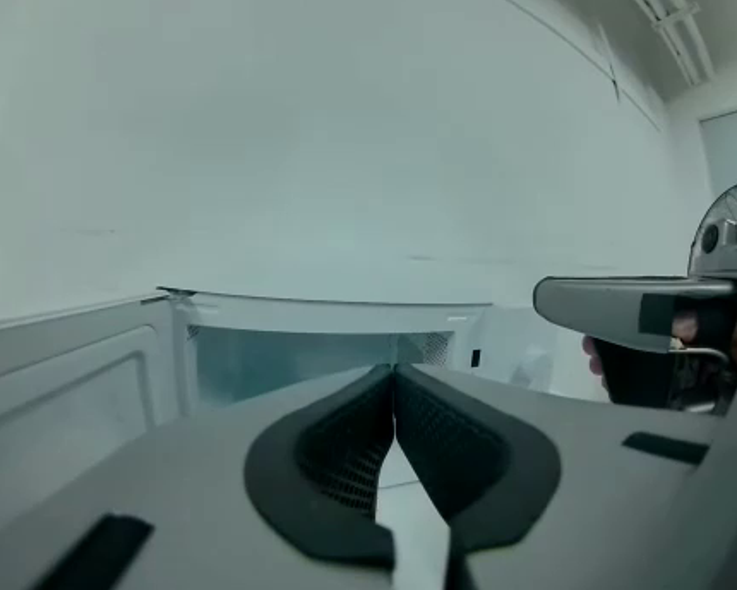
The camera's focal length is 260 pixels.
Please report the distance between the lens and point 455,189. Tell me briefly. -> About 59.1 centimetres.
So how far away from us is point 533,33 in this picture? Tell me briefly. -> Point 533,33 sits about 60.1 centimetres away.
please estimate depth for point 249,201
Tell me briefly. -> Depth: 46.9 centimetres.
